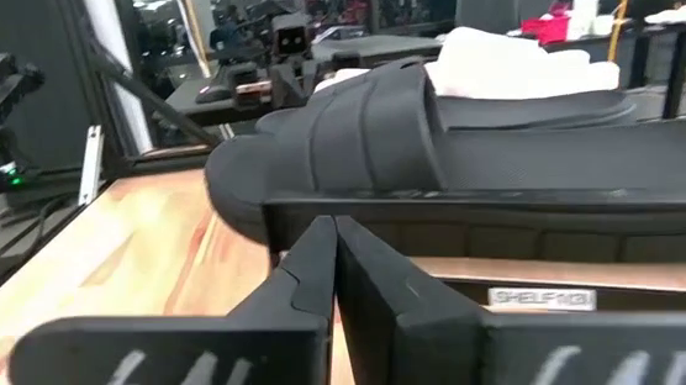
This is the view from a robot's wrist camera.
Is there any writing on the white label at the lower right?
Yes, the label has dark printed text that starts with "SHELF".
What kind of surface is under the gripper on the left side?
It is a light wooden tabletop with visible grain.
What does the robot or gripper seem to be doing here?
It seems to be handling a pair of dark slide sandals at a small shelf or rack.
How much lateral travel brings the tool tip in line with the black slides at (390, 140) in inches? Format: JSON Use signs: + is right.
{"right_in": 1.0}
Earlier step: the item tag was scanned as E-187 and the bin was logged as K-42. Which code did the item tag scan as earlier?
The item tag was scanned as E-187.
